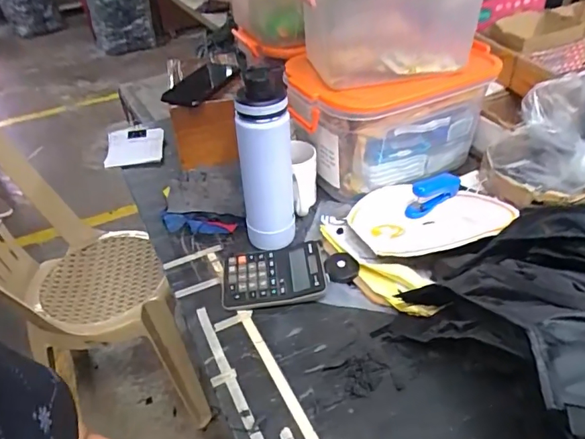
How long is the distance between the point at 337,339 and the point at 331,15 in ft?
1.521

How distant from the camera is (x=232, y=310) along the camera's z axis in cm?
64.7

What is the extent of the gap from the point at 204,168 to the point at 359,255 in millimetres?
363

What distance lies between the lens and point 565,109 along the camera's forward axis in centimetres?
77.2

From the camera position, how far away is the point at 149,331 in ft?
3.762

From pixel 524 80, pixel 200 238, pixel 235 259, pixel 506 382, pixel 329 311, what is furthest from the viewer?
pixel 524 80

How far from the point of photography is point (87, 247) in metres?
1.302

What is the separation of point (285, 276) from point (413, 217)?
226mm

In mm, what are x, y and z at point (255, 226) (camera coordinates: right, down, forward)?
(-57, 11, 730)

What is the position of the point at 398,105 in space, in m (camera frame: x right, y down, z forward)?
(0.158, -0.171, 0.720)

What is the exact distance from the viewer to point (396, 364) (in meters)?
0.574

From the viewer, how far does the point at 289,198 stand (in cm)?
70.1

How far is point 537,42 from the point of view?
0.885 metres

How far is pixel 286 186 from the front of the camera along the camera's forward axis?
0.689 meters

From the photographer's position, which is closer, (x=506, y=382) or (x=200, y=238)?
(x=506, y=382)

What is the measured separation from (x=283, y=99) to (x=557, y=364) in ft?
1.339

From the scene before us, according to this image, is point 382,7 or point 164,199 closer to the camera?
point 382,7

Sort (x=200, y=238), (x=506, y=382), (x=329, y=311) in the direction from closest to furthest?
(x=506, y=382) < (x=329, y=311) < (x=200, y=238)

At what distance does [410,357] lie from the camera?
1.900 feet

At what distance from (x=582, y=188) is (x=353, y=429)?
18.80 inches

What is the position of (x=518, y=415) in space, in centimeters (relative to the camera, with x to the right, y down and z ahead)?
(22.9, 19.8, 48.9)

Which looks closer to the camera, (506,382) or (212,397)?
(506,382)

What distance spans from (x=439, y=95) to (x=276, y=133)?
289mm
